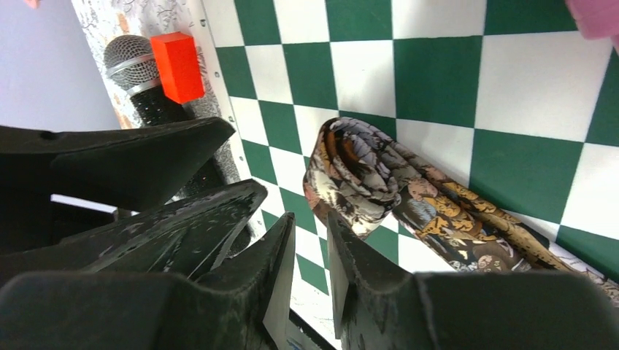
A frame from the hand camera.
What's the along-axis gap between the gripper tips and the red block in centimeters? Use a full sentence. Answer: Measured along the approach axis, the fingertips are short of the red block by 15.0 cm.
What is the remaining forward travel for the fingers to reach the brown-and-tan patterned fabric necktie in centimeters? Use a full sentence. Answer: Along the gripper's pointing direction, the brown-and-tan patterned fabric necktie lies ahead of the fingertips by 1.5 cm.
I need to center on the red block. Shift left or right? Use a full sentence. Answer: In the photo, the red block is found to the left of the gripper.
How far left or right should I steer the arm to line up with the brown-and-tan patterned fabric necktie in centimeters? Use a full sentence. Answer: To be in line with the brown-and-tan patterned fabric necktie, the fingertips should slide 2.7 cm right.
